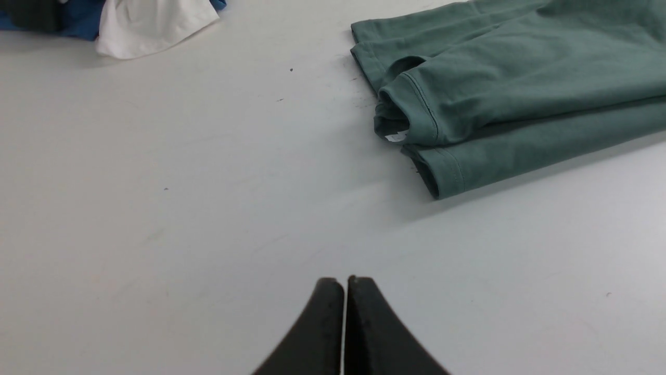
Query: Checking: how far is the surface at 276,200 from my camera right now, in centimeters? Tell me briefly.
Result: Relative to the camera, the surface at 276,200 sits at a depth of 39.9 centimeters.
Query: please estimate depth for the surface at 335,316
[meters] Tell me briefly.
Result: From where the picture was taken, the surface at 335,316 is about 0.093 meters away.
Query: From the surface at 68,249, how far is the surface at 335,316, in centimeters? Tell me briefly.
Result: distance from the surface at 68,249 to the surface at 335,316 is roughly 37.2 centimeters
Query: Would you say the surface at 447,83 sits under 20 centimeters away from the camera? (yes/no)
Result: no
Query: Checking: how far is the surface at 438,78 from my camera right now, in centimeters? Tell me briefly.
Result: From the lens, the surface at 438,78 is about 41.0 centimeters away.
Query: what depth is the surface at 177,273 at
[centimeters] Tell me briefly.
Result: Relative to the camera, the surface at 177,273 sits at a depth of 36.8 centimeters.
